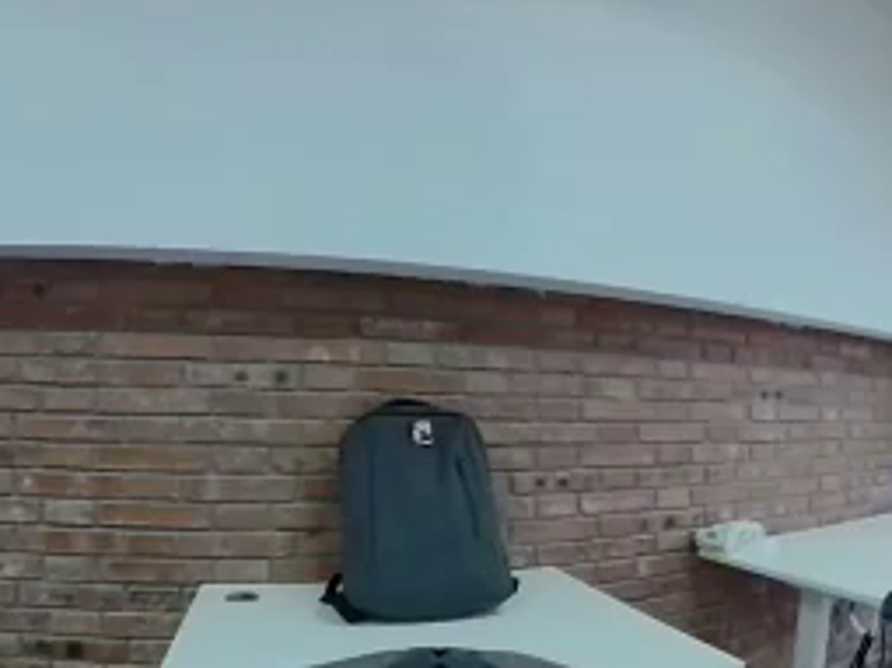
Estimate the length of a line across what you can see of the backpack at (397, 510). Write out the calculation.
Real span ≈ 27.5 cm
Endpoints: (341, 510), (494, 510)
Span in the image = 494 − 341 = 153 px
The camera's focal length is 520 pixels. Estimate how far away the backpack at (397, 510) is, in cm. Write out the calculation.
Distance = focal length × real span / span in the image = 520 × 27.5 / 153 = 93.5 cm
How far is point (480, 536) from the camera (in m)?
0.900
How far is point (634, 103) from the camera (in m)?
1.153
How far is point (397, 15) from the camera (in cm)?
100.8
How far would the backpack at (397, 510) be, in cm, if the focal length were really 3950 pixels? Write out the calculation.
Distance = focal length × real span / span in the image = 3950 × 27.5 / 153 = 710.0 cm
